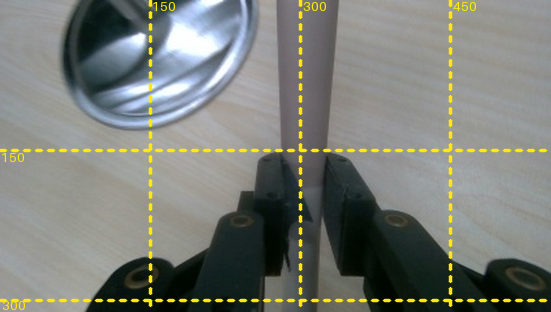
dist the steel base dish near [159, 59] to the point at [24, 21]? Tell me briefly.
roughly 13.2 centimetres

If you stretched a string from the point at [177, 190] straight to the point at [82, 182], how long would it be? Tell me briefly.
Close to 6.8 centimetres.

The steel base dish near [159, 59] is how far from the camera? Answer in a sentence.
It's roughly 18.4 centimetres from the lens.

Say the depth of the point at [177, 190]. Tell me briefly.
16.8 centimetres.

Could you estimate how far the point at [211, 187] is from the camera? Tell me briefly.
Maybe 16.5 centimetres.

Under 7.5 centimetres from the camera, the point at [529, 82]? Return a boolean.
False

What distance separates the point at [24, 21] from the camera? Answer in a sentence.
The depth is 22.0 centimetres.

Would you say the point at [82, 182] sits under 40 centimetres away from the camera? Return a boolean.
True

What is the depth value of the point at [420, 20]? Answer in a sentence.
Its depth is about 16.3 centimetres.

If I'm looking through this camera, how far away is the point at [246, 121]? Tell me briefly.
Depth: 16.9 centimetres.

